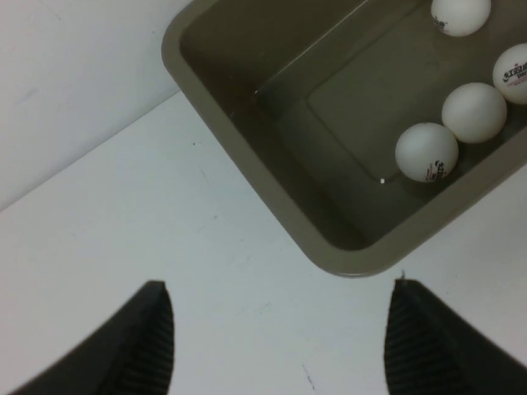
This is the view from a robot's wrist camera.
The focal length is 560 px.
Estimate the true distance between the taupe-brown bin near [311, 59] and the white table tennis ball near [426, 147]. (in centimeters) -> 12.9 cm.
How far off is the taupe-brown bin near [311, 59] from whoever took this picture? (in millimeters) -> 437 mm.
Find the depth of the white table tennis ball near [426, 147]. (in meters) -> 0.356 m.
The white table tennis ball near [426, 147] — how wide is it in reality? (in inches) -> 1.5 in.
